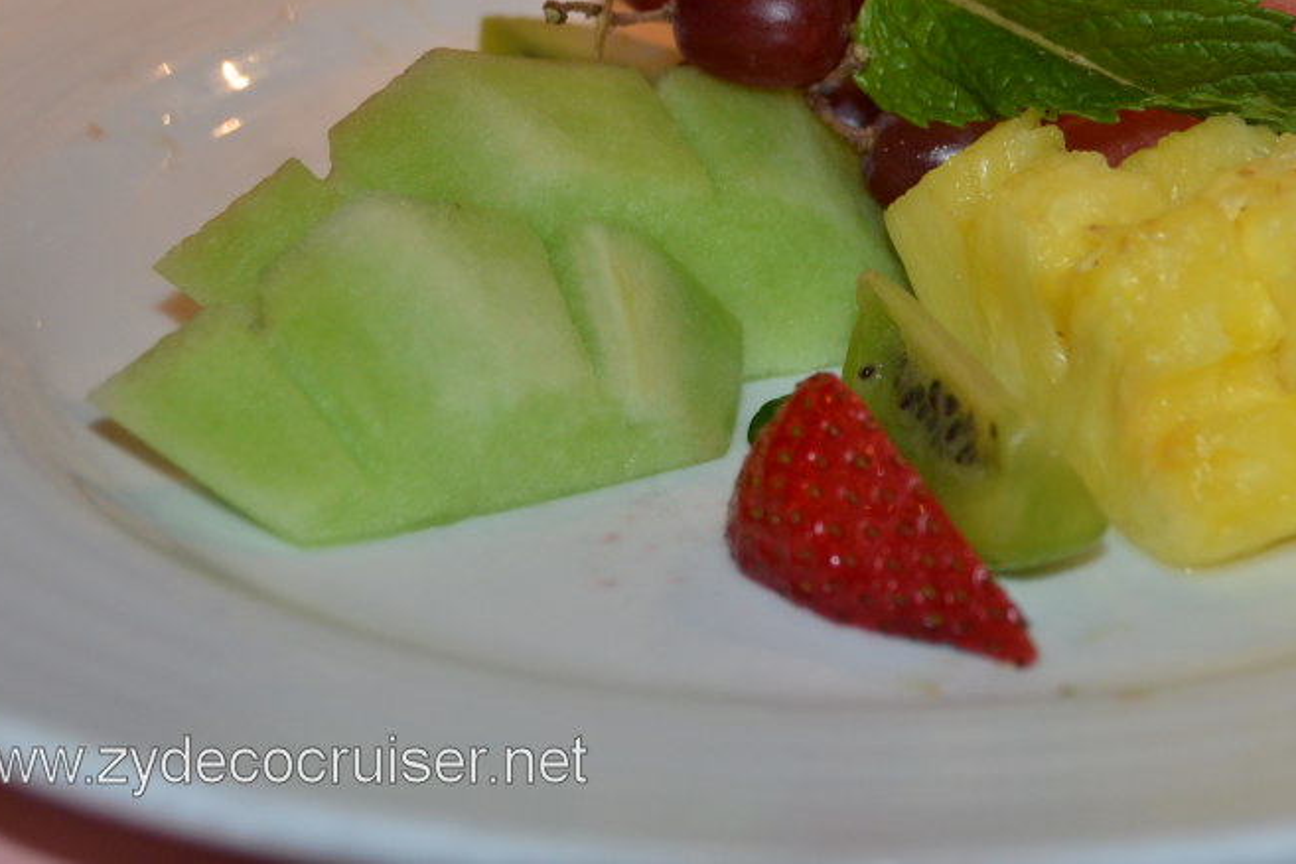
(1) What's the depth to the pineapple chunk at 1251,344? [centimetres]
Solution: Roughly 33.5cm.
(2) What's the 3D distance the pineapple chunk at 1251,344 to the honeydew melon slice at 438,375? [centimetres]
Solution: That's roughly 9.1cm.
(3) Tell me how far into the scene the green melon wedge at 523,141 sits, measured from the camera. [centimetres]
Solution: I'd say 36.6cm.
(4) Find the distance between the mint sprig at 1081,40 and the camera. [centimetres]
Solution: Its depth is about 37.5cm.
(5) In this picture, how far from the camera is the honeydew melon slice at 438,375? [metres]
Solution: Depth: 0.339m.
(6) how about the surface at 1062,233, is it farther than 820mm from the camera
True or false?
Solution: false
